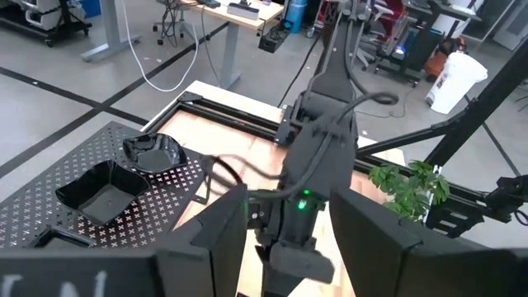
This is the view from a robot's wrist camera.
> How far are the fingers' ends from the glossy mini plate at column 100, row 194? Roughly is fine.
approx. 376 millimeters
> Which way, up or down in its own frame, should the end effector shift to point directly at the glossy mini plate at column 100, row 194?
down
